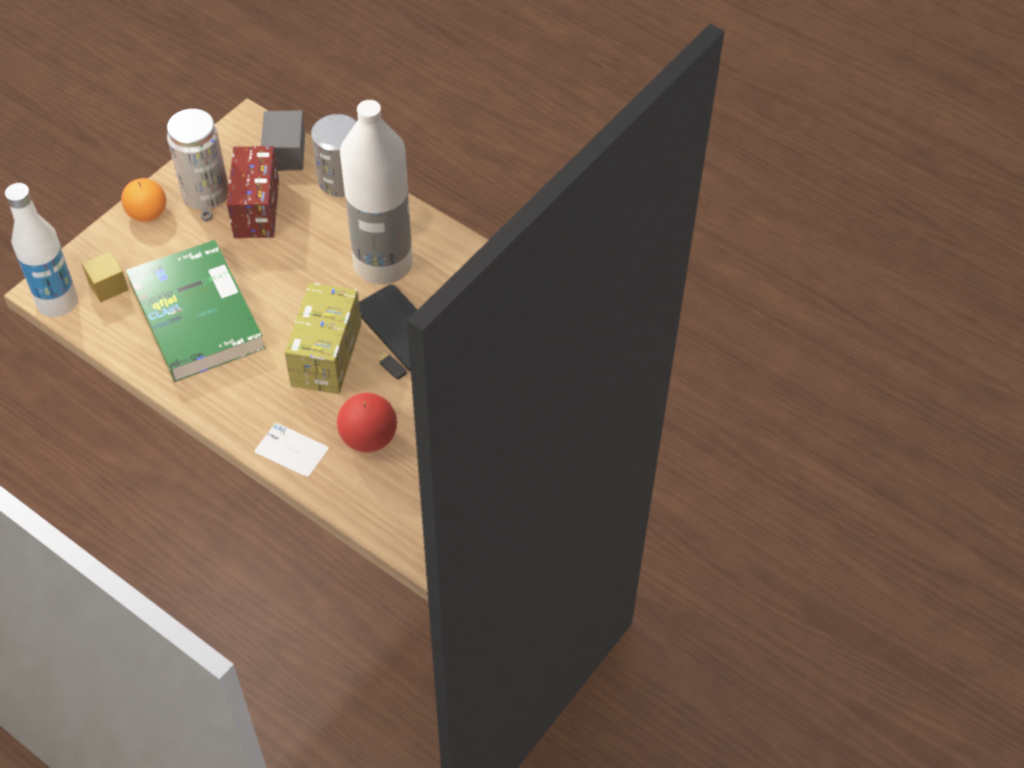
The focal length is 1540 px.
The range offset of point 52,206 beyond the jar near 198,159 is 4.2 feet.
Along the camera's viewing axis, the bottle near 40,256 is 6.9 feet out.
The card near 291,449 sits 6.8 feet from the camera.
